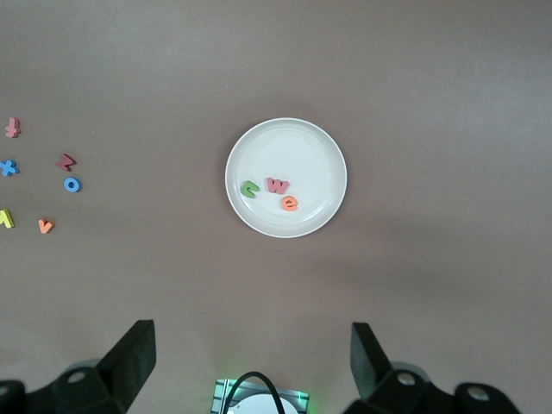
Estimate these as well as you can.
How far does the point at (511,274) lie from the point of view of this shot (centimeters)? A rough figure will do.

About 60 cm.

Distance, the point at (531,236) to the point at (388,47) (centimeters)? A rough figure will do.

Estimated: 41 cm.

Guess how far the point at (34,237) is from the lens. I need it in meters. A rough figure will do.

It's 0.61 m away.

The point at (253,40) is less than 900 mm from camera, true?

Yes.

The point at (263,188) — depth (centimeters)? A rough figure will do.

57 cm.

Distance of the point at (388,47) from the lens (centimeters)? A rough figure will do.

It's roughly 51 cm from the lens.

